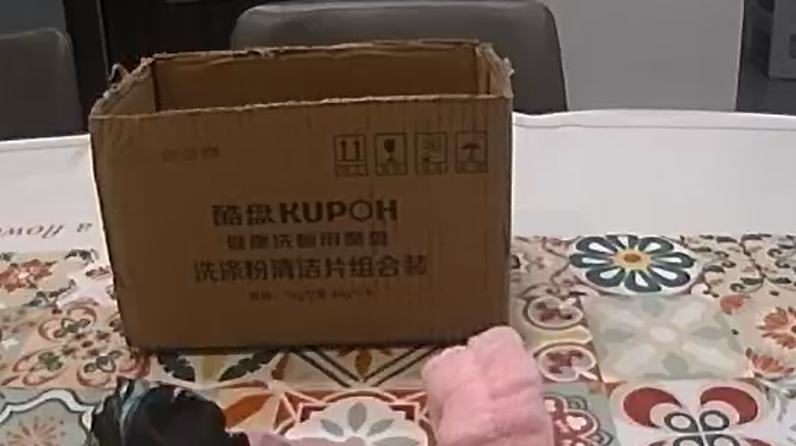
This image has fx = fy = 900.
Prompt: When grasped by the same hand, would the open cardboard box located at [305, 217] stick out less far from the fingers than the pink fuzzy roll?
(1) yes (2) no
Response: 2

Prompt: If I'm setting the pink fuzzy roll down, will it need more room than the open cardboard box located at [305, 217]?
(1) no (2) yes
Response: 1

